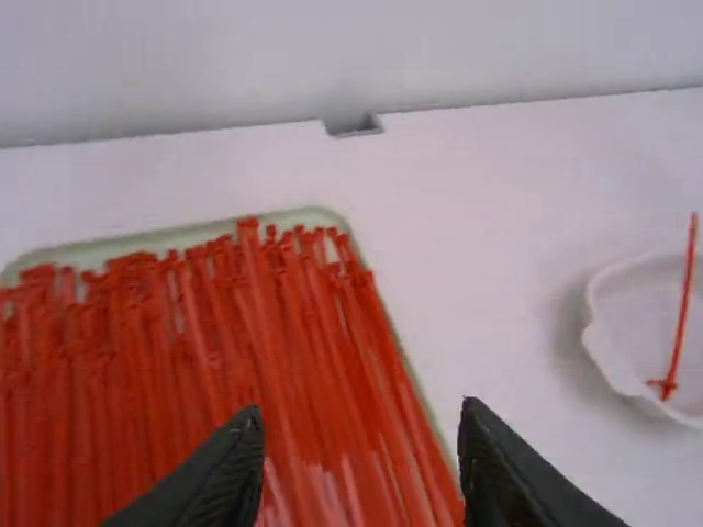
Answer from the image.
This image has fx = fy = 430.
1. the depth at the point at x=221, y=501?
6.6 cm
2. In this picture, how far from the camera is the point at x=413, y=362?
33.3 cm
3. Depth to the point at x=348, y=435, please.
28.7 cm
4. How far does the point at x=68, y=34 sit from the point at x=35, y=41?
2.4 cm
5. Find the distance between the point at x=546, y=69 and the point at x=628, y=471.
49.1 cm
